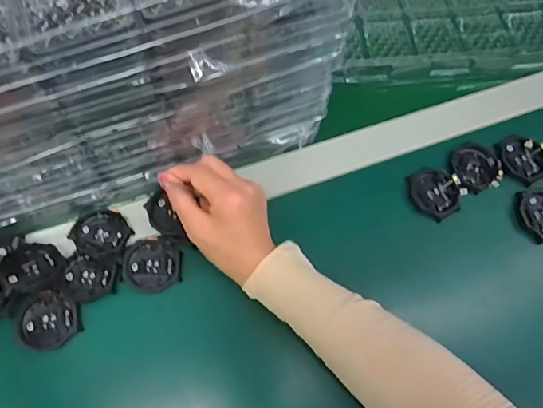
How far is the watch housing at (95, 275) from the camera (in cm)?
40.6
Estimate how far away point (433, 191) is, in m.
0.451
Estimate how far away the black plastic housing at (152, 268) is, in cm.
41.5
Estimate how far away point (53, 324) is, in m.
0.385
